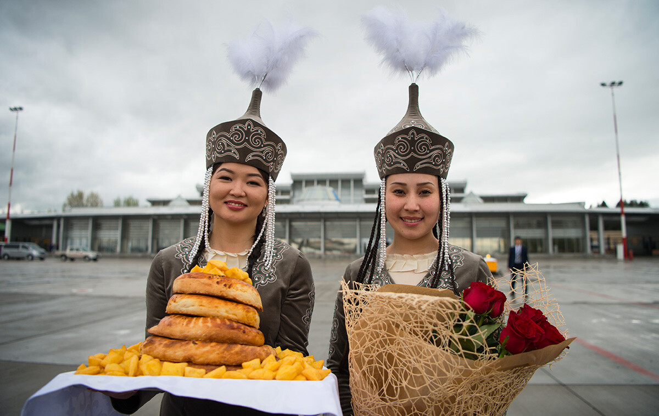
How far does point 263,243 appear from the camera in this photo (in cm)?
188

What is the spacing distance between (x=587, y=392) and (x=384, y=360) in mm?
3216

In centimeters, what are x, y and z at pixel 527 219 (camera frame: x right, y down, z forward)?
(1878, 112, 3142)

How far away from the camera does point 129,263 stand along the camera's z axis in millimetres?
23828

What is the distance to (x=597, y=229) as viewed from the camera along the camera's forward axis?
33.6 meters

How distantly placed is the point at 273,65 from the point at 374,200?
4148 centimetres

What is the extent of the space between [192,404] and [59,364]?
3.38 meters

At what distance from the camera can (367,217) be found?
3189cm

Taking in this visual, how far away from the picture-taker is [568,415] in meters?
2.69

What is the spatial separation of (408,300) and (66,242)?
4471cm

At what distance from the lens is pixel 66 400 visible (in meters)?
1.04

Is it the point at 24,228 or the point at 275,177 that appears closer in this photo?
the point at 275,177

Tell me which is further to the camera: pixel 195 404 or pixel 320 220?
pixel 320 220

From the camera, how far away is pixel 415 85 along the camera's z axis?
187 centimetres

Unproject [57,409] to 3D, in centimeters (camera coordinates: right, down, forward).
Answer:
(-82, 61, 100)

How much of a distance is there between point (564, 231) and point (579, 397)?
34.6 m

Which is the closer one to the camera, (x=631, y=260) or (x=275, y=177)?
(x=275, y=177)

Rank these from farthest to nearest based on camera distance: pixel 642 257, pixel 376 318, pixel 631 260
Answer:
pixel 642 257
pixel 631 260
pixel 376 318

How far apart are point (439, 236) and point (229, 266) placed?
1.16 m

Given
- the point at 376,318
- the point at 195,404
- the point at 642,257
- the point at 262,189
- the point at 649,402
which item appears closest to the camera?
the point at 376,318

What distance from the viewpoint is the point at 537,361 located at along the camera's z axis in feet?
3.01

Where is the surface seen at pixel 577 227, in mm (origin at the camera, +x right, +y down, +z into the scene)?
(23461, 1841, 31266)

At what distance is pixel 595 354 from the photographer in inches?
161
